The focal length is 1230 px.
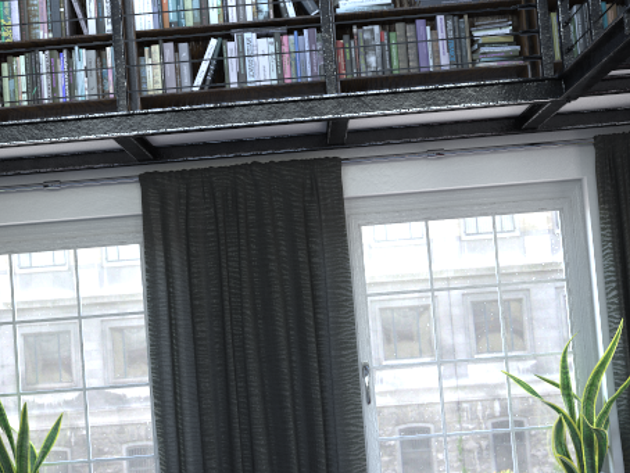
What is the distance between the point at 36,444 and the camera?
5.83 metres

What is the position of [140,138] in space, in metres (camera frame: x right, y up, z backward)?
(-0.76, 0.43, -5.35)

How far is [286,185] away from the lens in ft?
18.6

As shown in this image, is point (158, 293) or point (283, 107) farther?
point (158, 293)

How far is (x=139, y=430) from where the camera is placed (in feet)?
19.1

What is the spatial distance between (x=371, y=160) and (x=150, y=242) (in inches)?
42.8

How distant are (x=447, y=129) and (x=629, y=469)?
5.73 ft

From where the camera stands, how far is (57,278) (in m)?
5.88

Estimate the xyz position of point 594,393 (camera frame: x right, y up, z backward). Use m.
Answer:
(1.24, -0.70, -5.53)

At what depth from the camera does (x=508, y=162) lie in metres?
5.77

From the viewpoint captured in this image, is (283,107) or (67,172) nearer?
(283,107)

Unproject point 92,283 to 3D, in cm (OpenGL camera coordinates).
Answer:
(-107, -23, -588)

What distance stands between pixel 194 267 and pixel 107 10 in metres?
1.23

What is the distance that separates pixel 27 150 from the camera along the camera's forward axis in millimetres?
5515

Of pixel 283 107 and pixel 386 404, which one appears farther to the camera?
pixel 386 404

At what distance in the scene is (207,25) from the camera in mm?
5519

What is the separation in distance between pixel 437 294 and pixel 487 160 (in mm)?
679

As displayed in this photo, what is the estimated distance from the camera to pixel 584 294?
231 inches

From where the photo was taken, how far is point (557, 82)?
4.86 metres

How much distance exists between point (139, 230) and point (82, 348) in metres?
0.63

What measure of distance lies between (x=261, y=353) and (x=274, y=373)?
0.11 meters
